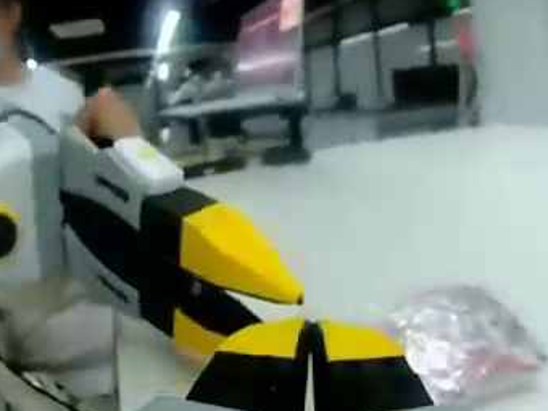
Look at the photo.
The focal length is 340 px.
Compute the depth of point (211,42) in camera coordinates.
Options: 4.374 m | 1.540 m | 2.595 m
4.374 m
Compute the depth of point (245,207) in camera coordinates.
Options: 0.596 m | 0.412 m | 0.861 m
0.412 m
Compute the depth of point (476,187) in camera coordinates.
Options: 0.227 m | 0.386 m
0.386 m
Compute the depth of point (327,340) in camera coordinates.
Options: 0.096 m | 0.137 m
0.096 m
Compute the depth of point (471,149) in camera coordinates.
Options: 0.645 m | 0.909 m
0.645 m
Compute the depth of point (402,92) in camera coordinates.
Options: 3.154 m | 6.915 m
3.154 m
